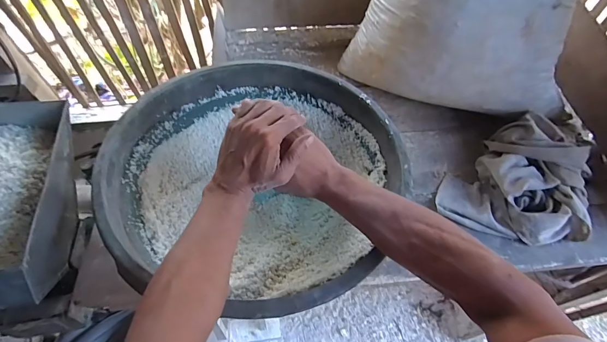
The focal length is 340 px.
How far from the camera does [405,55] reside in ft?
2.33

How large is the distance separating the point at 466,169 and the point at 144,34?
3.386 ft

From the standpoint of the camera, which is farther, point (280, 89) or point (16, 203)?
point (280, 89)

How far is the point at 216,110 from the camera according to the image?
0.64 metres

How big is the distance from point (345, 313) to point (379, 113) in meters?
1.02

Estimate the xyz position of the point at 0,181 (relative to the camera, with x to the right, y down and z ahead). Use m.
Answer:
(-0.343, 0.012, 0.387)

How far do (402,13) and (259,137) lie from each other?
47.3 cm

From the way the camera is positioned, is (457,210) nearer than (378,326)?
Yes

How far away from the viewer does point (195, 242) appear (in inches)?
14.10

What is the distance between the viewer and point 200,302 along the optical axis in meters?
0.32

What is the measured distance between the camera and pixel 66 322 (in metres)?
0.54

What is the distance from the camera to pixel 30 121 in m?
0.45

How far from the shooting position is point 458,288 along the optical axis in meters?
0.35

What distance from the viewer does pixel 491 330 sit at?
1.070ft

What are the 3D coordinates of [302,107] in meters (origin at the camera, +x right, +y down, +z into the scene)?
(-0.002, -0.118, 0.641)

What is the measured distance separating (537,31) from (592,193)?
329mm

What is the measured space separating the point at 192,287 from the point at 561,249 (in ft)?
2.12

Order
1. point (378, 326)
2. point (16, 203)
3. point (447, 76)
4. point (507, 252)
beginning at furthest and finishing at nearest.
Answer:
point (378, 326) > point (447, 76) > point (507, 252) > point (16, 203)

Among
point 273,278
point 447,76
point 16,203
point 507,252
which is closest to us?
point 16,203

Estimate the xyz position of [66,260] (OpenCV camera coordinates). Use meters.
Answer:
(-0.366, 0.138, 0.527)

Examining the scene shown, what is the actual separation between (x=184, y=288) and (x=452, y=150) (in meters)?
0.65

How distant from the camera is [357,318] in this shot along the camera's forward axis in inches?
52.34
